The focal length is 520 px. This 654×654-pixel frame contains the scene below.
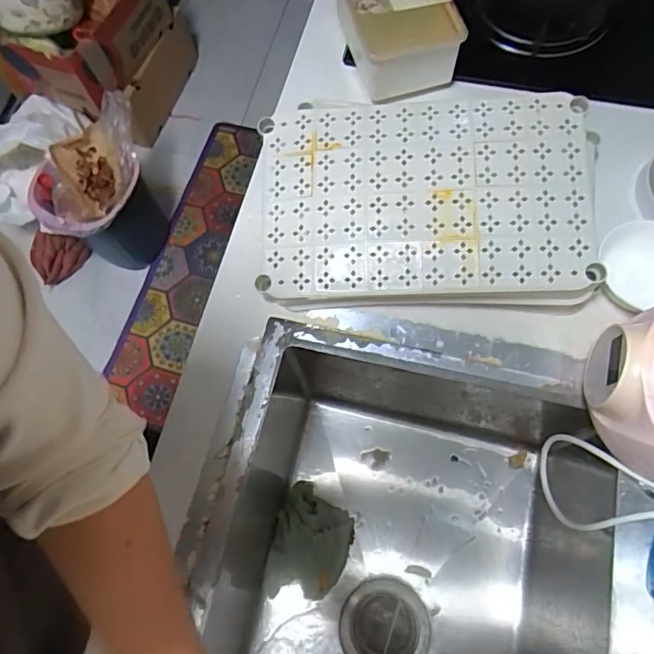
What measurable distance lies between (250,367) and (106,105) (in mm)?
959

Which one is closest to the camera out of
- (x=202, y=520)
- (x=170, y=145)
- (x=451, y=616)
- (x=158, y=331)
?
(x=202, y=520)

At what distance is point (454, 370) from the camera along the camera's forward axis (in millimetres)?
537

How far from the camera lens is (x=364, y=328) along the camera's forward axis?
0.557 meters

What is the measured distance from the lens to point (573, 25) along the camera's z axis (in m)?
0.614

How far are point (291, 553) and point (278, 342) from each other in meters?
0.288

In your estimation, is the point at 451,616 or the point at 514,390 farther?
the point at 451,616

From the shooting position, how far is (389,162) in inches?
20.87

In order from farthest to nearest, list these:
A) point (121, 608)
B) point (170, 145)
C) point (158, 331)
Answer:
1. point (170, 145)
2. point (158, 331)
3. point (121, 608)

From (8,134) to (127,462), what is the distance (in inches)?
51.92

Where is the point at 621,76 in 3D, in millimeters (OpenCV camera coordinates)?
(387, -330, 671)

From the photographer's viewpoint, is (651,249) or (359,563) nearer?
(651,249)

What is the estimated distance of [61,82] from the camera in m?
1.300

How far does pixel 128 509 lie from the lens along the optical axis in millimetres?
310

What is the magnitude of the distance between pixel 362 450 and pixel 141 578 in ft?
1.477

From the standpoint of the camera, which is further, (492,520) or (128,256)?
(128,256)

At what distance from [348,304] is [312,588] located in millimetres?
365

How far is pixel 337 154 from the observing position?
0.543 metres

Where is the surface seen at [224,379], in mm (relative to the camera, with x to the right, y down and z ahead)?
(-108, 55, 550)

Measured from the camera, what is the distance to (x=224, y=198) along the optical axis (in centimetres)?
149.4

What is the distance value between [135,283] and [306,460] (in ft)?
2.983

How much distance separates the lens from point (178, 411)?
0.542 metres

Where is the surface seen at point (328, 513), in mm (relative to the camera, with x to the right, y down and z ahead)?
(2, 243, 679)
